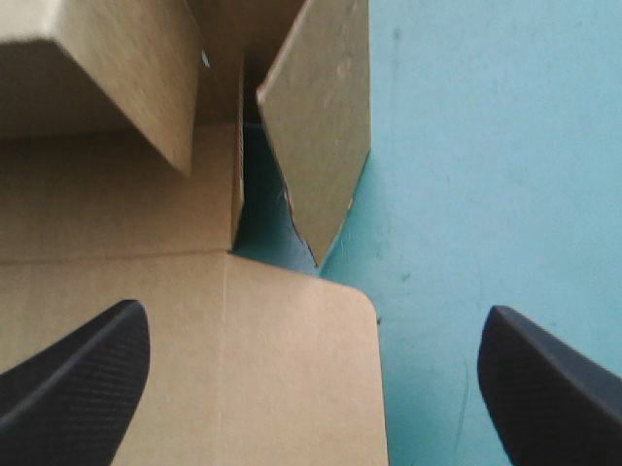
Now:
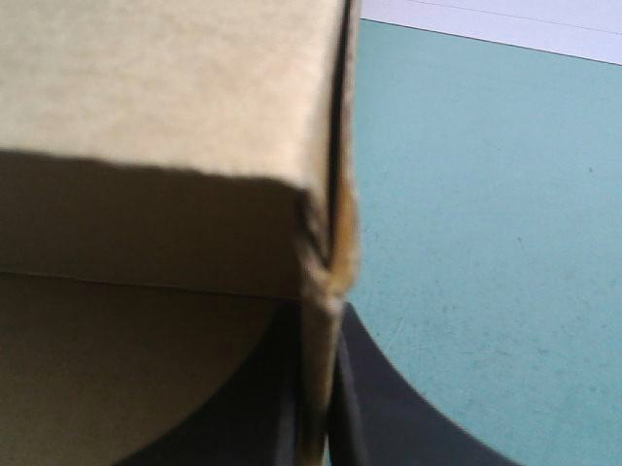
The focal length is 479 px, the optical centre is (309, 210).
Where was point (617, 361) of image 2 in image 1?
out of view
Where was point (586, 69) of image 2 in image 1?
out of view
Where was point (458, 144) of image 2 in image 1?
out of view
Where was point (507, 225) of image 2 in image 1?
out of view
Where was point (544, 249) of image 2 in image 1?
out of view
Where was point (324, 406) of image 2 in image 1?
on the gripper
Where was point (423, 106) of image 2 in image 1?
out of view
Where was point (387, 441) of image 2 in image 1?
on the gripper
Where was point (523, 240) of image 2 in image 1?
out of view
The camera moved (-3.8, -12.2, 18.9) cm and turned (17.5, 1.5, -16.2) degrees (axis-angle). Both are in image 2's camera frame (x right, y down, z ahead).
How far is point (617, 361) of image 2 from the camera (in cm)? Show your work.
Match in image 1: out of view, so can't triangulate
Depth ≈ 24.6 cm
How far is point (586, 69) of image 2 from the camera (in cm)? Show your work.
Match in image 1: out of view, so can't triangulate
Depth ≈ 40.3 cm
